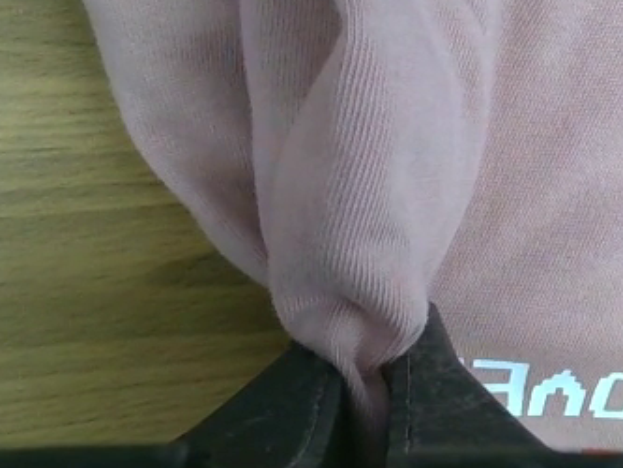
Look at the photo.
Prompt: Am I right that point (225,227) is closer to the camera than point (373,291), or not? Answer yes or no.
Response: No

Prompt: So is point (526,156) further from the camera than 300 mm, would you say? Answer yes or no.
Response: No

Prompt: Point (225,227) and point (186,19): distance? Tell me briefly.
Response: Best guess: 36 mm.

